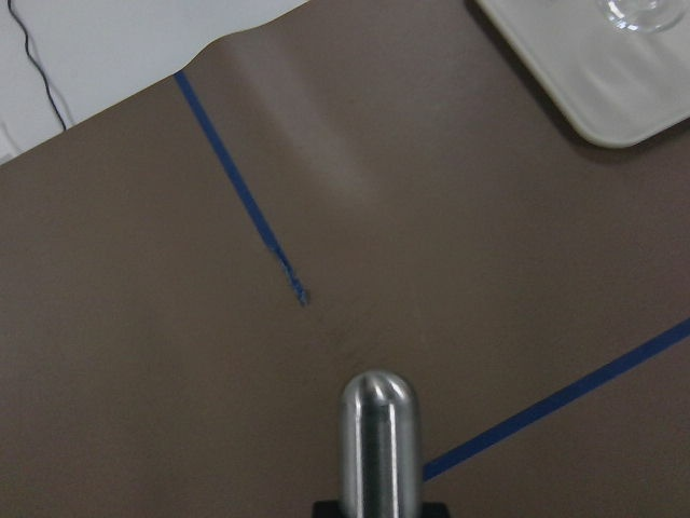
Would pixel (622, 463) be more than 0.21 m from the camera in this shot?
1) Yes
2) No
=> 1)
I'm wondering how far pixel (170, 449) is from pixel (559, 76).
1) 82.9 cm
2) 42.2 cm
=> 2)
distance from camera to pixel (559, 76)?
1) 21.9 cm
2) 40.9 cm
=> 2)
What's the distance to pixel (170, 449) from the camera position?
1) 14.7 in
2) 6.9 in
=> 1)
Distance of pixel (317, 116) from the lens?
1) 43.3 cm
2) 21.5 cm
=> 1)
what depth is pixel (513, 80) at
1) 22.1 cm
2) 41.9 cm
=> 2)
